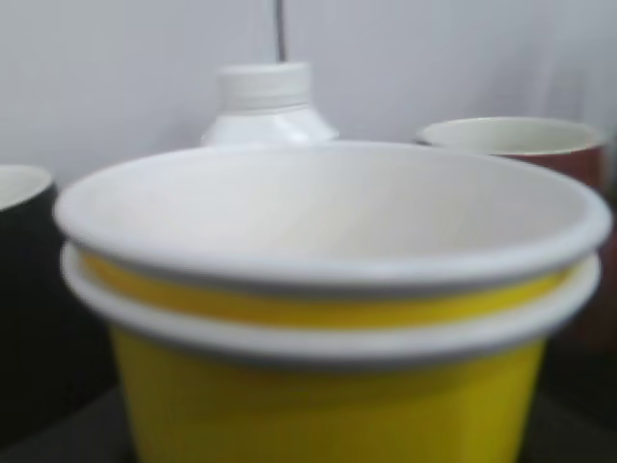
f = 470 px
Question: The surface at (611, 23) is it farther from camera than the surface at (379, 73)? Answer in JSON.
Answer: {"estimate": true}

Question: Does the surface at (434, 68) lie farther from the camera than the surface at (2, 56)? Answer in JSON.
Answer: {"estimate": true}

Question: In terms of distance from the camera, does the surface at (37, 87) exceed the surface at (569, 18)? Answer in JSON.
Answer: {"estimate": false}

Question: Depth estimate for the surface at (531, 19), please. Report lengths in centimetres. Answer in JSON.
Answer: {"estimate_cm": 39.5}

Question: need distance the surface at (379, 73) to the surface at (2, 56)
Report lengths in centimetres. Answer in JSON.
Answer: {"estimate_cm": 23.1}

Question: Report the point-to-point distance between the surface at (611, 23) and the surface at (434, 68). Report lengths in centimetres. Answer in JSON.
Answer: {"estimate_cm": 20.0}

